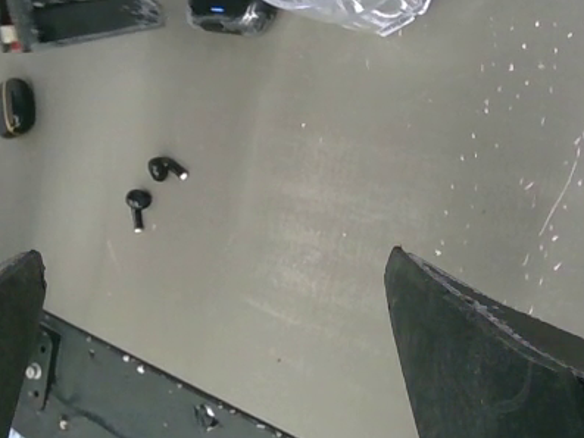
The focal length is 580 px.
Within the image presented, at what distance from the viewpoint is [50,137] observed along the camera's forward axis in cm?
48.8

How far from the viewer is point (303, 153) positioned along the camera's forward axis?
36.2 cm

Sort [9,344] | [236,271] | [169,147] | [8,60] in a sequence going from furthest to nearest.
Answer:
[8,60], [169,147], [236,271], [9,344]

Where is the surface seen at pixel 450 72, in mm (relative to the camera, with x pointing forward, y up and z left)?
(317, 79, -85)

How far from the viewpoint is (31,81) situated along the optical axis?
1.648 feet

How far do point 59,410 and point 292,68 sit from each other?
0.341m

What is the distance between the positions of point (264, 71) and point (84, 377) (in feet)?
0.937

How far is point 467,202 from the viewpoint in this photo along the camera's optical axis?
0.314 metres

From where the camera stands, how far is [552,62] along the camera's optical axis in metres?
0.293

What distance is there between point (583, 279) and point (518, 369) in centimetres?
22.4

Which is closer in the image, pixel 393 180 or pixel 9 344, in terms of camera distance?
pixel 9 344

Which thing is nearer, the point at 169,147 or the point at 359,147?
the point at 359,147

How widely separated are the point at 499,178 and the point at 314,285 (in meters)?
0.123

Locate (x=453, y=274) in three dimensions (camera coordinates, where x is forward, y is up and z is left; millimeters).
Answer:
(318, -29, -85)

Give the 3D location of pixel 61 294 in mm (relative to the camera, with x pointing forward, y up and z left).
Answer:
(481, -65, 199)

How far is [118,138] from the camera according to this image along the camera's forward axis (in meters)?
0.445

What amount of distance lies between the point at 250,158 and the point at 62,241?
0.673 feet

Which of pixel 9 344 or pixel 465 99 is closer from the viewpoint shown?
pixel 9 344

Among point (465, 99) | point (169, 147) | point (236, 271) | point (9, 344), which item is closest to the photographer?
point (9, 344)

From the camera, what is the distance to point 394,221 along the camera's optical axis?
1.095ft

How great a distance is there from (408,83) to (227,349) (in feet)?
0.681

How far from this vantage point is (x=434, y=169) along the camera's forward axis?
322 millimetres

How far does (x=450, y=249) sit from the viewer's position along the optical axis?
1.046ft
